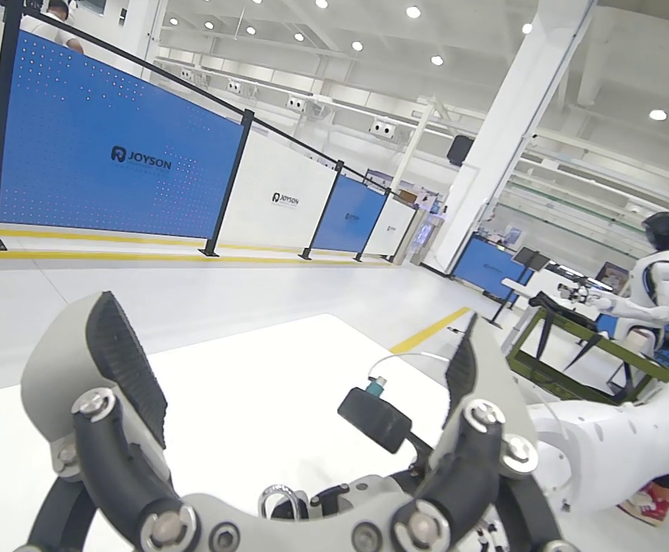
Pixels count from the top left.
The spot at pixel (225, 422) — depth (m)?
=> 0.43 m.
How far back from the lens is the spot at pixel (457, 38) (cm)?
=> 701 cm.
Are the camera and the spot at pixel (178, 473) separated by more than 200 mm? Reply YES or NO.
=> YES.
